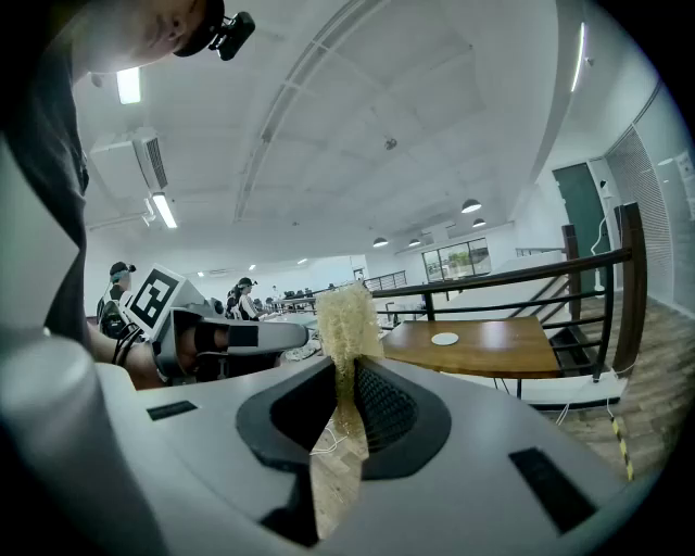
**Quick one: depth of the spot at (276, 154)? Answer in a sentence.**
Measured from the camera, the spot at (276, 154) is 2588 mm away.

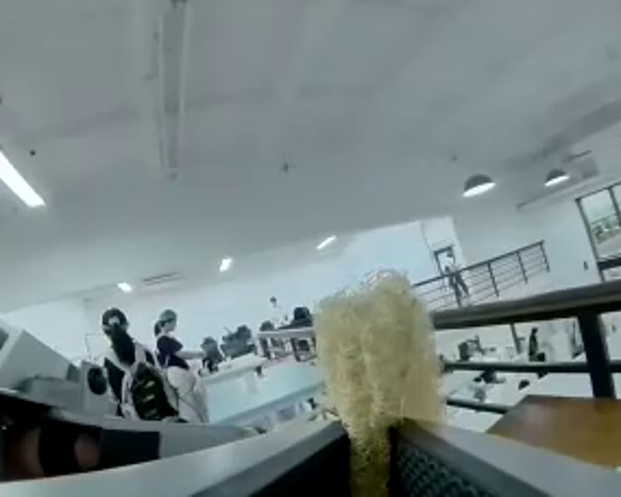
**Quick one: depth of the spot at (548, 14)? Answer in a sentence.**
Measured from the camera, the spot at (548, 14) is 2763 mm away.

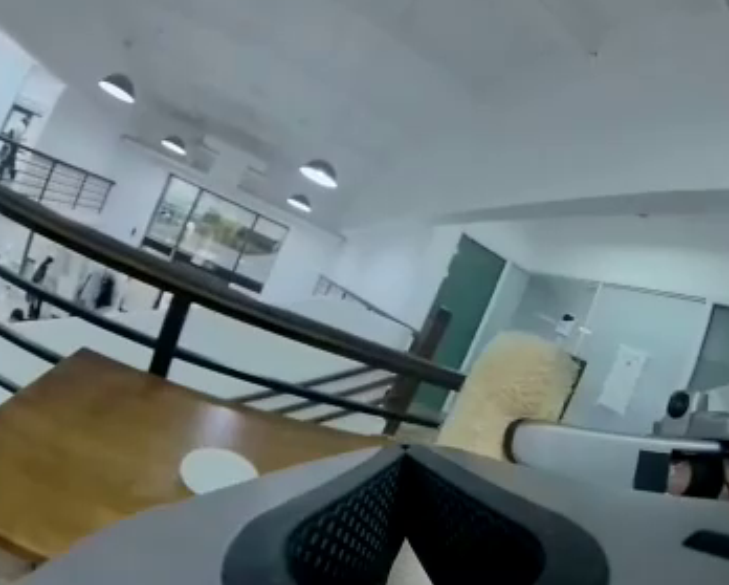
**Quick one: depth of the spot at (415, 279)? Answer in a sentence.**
Measured from the camera, the spot at (415, 279) is 4031 mm away.

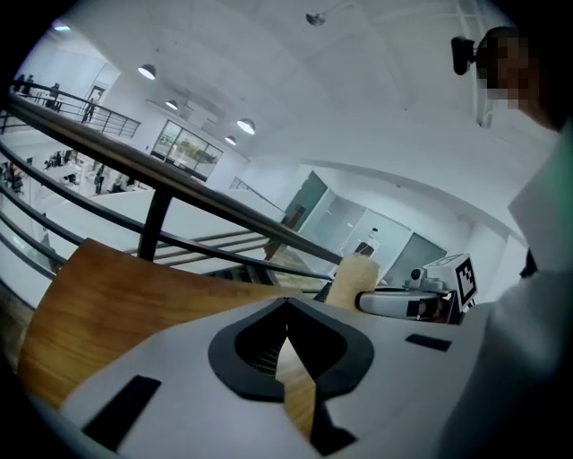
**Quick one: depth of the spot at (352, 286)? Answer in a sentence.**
Measured from the camera, the spot at (352, 286) is 148 mm away.

